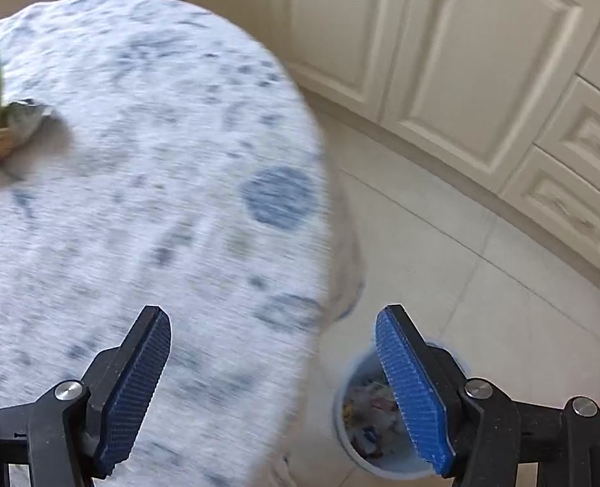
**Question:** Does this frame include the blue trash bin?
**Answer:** yes

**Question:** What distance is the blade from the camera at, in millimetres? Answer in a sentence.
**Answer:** I'd need a view that shows the blade, and this one doesn't.

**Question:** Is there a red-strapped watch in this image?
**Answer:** no

